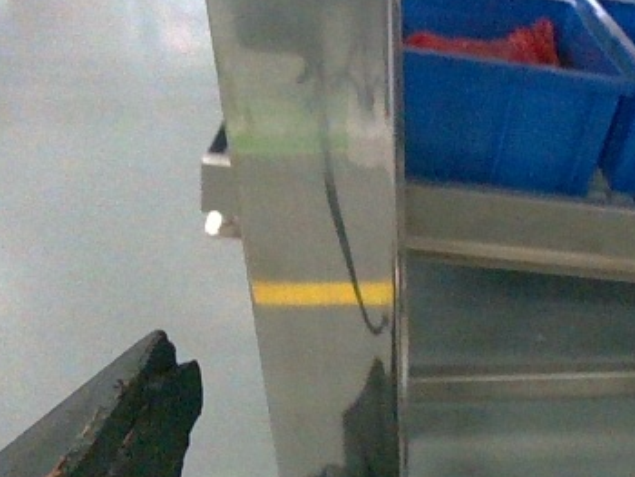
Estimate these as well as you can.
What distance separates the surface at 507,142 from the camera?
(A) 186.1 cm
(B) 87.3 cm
B

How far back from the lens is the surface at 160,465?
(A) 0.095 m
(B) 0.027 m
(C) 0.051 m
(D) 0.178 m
A

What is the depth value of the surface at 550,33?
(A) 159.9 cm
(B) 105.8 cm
B

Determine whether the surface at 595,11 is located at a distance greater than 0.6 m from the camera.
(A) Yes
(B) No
A

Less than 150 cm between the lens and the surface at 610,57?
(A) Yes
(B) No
A

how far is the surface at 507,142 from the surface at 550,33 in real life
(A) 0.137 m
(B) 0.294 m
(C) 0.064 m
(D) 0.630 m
B

